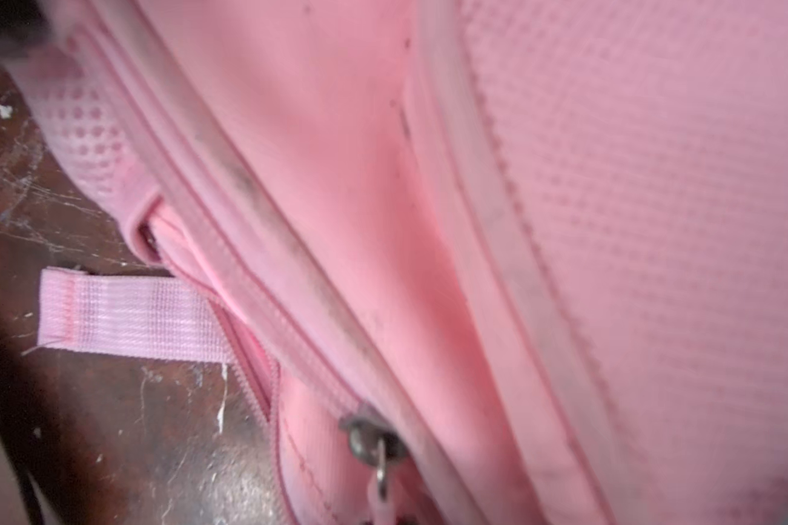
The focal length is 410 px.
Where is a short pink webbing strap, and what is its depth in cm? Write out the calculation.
Location: (148, 317)
Edge pixels: (133, 356), (140, 276)
Size in the image = √((140 - 133)² + (356 - 276)²) = 80 px
Real size ≈ 2.6 cm
Depth = focal length · real size / size in the image = 410 · 2.6 / 80 = 13.3 cm
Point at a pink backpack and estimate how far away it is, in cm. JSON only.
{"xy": [559, 201], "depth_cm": 5.9}
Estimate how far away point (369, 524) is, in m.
0.086
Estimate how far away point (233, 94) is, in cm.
6.7
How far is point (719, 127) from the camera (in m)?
0.064
